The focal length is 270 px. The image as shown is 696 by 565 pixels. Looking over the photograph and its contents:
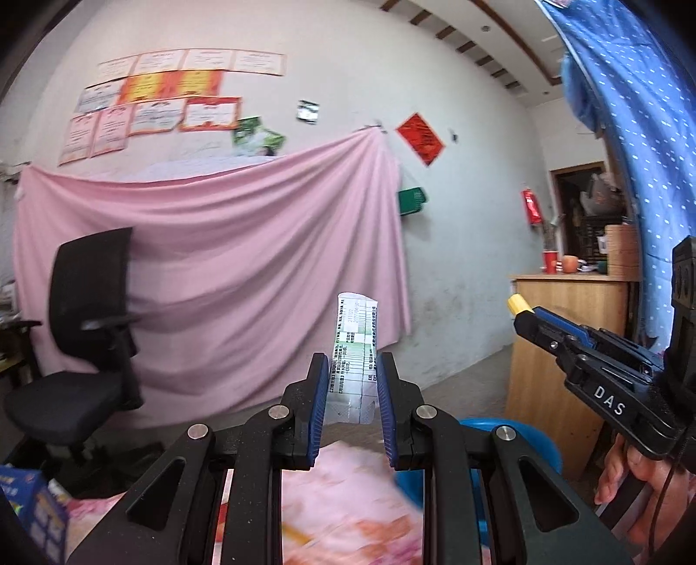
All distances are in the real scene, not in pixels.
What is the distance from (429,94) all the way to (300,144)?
1278 mm

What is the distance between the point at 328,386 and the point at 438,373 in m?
1.667

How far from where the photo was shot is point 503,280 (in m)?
1.988

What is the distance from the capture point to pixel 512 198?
83.73 inches

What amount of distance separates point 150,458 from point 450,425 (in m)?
1.262

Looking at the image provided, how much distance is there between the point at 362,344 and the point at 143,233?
102.2 cm

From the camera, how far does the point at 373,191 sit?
1246mm

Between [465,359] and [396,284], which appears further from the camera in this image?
[465,359]

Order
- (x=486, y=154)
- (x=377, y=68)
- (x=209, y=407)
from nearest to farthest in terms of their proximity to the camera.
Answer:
1. (x=209, y=407)
2. (x=377, y=68)
3. (x=486, y=154)

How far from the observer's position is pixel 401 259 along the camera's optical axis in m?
1.318

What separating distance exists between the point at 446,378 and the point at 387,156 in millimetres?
1416

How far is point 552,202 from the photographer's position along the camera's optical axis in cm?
285.8

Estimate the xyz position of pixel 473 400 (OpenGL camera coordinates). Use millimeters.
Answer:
(695, -604, -1297)

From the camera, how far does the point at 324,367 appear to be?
0.356ft

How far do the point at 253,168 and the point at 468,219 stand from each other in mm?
1462

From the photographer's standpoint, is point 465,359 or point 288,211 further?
point 465,359

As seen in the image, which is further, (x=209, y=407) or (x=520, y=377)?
(x=209, y=407)

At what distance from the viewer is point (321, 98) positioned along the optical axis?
1160mm

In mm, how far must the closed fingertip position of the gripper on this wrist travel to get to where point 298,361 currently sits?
999

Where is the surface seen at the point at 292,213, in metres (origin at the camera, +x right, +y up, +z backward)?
(-0.240, 0.334, -1.077)

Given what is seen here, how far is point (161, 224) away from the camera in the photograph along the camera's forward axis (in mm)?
788

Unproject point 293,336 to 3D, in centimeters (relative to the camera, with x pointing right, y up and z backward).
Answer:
(-22.7, -17.6, -105.9)

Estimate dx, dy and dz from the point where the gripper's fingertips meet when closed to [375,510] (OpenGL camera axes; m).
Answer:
(0.029, -0.206, -0.090)

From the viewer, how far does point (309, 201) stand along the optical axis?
1113mm

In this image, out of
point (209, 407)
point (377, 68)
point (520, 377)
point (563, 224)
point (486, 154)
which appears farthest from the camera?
point (563, 224)

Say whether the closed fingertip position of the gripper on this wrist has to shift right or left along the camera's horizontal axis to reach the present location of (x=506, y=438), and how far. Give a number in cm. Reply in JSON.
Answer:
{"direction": "right", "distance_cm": 4.9}

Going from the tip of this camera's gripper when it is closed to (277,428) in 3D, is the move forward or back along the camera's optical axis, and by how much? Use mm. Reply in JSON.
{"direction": "back", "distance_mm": 58}
